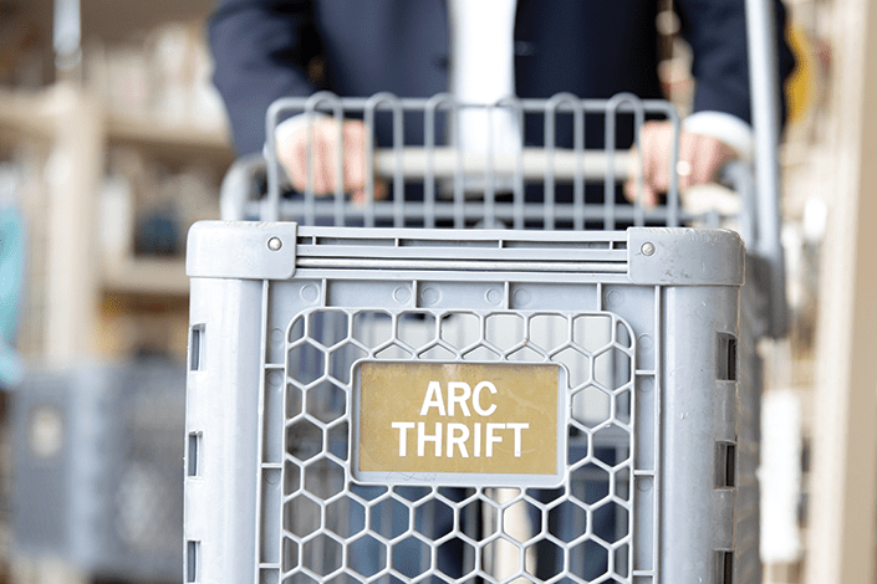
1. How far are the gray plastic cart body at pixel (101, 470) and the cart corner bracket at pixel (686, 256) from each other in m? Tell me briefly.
Around 1.67 m, point to point.
